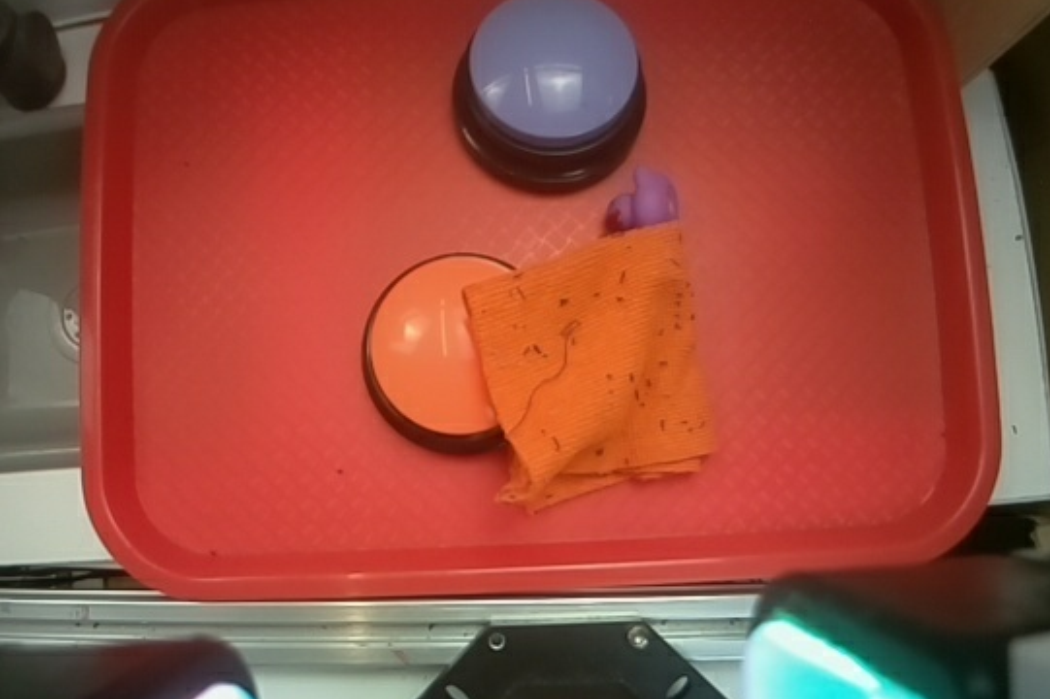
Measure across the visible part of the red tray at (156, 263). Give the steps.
Actual size ≈ 41.0 cm
Opposite edges: (84, 286), (984, 286)
Apparent size = 984 - 84 = 900 px
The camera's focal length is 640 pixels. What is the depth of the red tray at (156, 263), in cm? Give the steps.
Distance from the camera = focal length × actual size / apparent size = 640 × 41.0 / 900 = 29.2 cm
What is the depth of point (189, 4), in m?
0.294
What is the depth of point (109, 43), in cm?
28.2
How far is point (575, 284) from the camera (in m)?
0.245
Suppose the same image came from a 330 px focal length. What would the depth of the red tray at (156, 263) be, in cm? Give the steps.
Distance from the camera = focal length × actual size / apparent size = 330 × 41.0 / 900 = 15.0 cm
